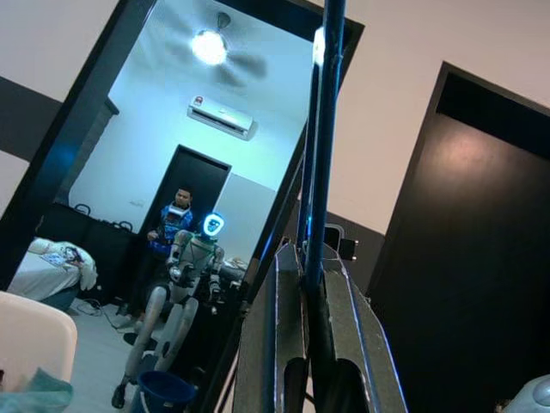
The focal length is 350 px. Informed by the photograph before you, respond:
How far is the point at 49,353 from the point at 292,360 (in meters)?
0.79

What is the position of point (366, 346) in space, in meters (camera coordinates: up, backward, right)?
(-0.027, -0.068, 0.017)

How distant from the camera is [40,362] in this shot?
65.6 centimetres

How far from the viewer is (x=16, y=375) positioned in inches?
24.73

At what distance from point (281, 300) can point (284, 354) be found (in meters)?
0.01

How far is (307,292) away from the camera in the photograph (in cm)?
7.9

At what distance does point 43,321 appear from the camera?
69.3 cm

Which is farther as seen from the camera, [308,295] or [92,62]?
[92,62]

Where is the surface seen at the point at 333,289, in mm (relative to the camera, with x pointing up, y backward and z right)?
(-18, -77, 12)

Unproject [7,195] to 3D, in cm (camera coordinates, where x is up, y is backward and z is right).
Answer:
(3.1, -101.1, -78.6)

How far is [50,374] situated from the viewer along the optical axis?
0.64 metres

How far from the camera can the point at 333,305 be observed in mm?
73

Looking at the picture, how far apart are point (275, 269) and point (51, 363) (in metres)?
0.77

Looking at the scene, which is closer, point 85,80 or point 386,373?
point 386,373

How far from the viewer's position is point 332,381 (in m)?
0.07

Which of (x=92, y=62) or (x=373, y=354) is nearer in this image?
(x=373, y=354)

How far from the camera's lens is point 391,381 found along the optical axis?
2.46 inches

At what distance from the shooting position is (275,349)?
6.5 centimetres

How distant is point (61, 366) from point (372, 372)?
2.548 ft
